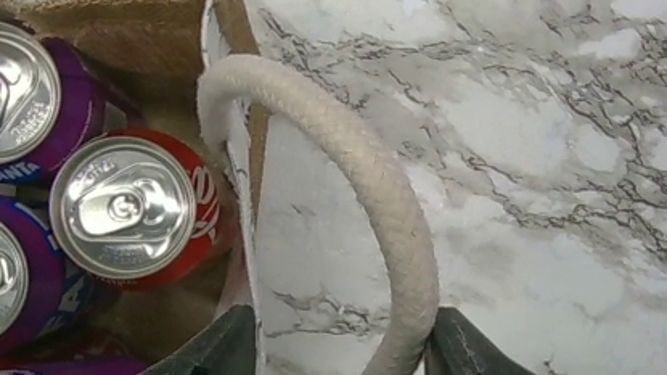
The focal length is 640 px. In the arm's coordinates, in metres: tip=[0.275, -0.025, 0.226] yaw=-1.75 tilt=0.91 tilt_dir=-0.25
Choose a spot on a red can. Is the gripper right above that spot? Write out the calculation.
Red can: pixel (126, 211)
Where the gripper would land: (321, 279)
Gap right in the picture ≈ -0.076 m
Gap up in the picture ≈ 0.032 m
Picture right, in the arm's axes = (cos(yaw), sin(yaw)) = (cos(-1.75), sin(-1.75)) = (-0.178, -0.984)
Picture up, in the arm's axes = (-sin(yaw), cos(yaw)) = (0.984, -0.178)
Move = gap right * picture right + gap up * picture up = -0.076 * (-0.178, -0.984) + 0.032 * (0.984, -0.178) = (0.045, 0.069) m
New position = tip + move = (0.275, -0.025) + (0.045, 0.069) = (0.320, 0.044) m
Length of the move = sqrt(0.045^2 + 0.069^2) = 0.082 m
Lined up (within 0.02 m)? 0.082 >= 0.02, so no
